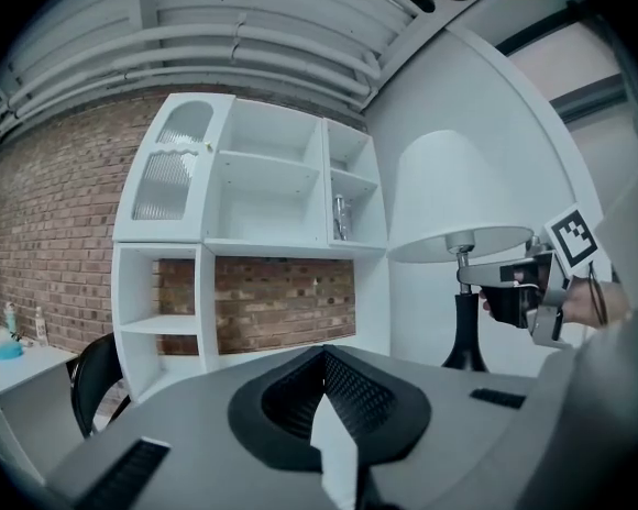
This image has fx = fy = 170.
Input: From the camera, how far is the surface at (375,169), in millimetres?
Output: approximately 738 mm
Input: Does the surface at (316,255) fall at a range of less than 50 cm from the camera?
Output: no
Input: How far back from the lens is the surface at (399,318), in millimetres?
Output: approximately 969 mm
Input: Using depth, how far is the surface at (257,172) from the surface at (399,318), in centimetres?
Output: approximately 112.3 cm
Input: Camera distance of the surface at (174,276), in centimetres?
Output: approximately 59.4 cm
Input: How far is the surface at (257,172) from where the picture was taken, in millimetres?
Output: approximately 601 mm
